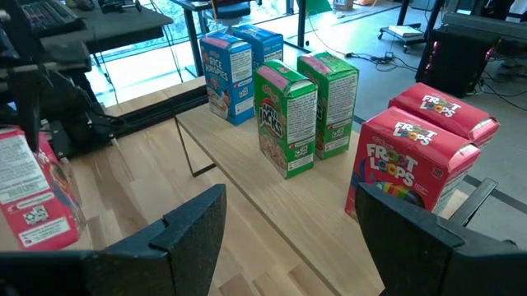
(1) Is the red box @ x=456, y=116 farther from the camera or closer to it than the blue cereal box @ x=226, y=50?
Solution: closer
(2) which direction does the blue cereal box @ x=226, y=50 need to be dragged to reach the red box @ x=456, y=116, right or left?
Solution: right
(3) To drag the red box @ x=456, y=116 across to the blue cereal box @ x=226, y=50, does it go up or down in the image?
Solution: up
